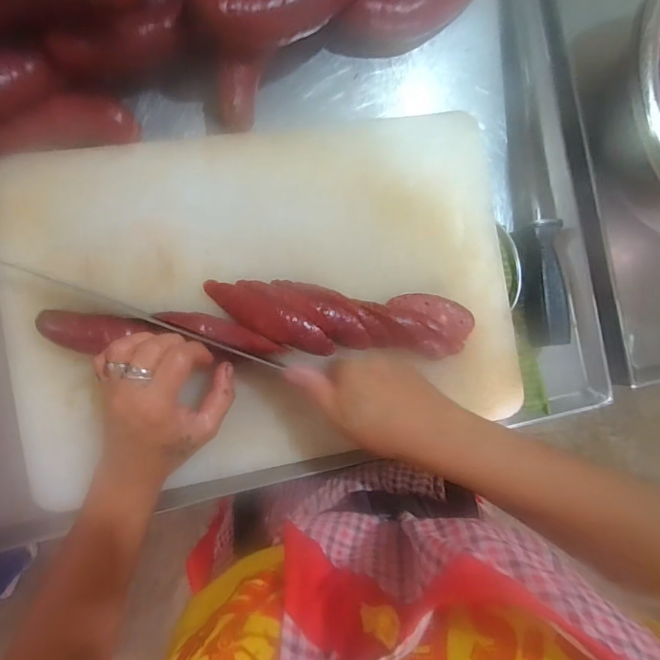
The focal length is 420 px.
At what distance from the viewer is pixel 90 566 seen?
0.286 m

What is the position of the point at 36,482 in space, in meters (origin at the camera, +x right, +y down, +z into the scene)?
(-0.239, 0.124, 0.330)

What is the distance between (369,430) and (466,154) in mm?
277

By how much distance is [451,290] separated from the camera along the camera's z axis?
0.407m

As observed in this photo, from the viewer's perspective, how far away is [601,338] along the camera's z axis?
1.473 ft

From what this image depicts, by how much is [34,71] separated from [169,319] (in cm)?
22.2

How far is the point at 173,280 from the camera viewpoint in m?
0.359

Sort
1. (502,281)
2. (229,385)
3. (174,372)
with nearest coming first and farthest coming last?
1. (174,372)
2. (229,385)
3. (502,281)

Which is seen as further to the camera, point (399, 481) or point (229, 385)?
point (399, 481)

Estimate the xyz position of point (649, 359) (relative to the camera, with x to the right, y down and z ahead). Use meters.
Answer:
(0.499, 0.048, 0.685)

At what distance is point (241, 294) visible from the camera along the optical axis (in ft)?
1.136

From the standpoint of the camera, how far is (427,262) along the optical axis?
0.403m

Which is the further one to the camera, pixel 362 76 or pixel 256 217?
pixel 362 76

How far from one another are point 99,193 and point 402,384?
0.295 m

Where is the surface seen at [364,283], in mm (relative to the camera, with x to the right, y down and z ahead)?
(30, -42, 392)

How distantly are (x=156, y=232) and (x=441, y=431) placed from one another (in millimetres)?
280

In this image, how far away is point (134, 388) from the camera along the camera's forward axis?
0.931ft

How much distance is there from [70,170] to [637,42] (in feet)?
1.515

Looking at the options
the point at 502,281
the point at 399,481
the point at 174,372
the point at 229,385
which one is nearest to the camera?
the point at 174,372

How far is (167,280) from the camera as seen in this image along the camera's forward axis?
35.8 centimetres

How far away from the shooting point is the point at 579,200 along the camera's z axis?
0.439 meters
